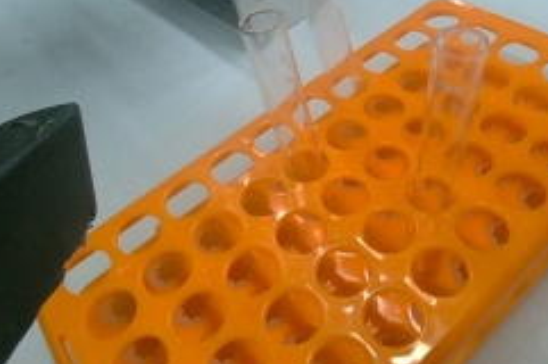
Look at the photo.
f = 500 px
1 inch of clearance, enough for the test tube at (264, 37)?
(A) Yes
(B) No
=> (A)
The orange rack at (262, 285) from the test tube at (264, 37), distance?
(A) 3 inches
(B) 5 inches
(C) 8 inches
=> (A)
